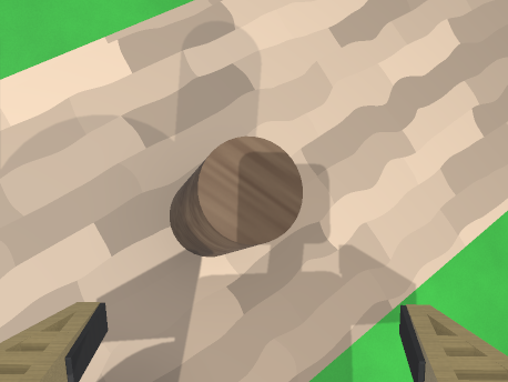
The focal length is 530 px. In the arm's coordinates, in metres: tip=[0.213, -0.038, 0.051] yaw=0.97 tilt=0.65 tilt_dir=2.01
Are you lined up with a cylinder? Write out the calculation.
Cylinder: at (237, 198)
Where the gripper would land if it went straight down: (163, 303)
Gap right in the picture ≈ 0.015 m
Gap up in the picture ≈ 0.038 m
Picture right, in the arm's axes = (cos(yaw), sin(yaw)) = (cos(0.97), sin(0.97)) = (0.565, 0.825)
Picture up, in the arm's axes = (-sin(yaw), cos(yaw)) = (-0.825, 0.565)
Move = gap right × picture right + gap up × picture up = 0.015 × (0.565, 0.825) + 0.038 × (-0.825, 0.565) = (-0.023, 0.034) m
Goal = tip + move = (0.213, -0.038) + (-0.023, 0.034) = (0.190, -0.004) m
Length of the move = √((-0.023)² + 0.034²) = 0.041 m
Lined up (within 0.02 m)? 0.041 ≥ 0.02, so no
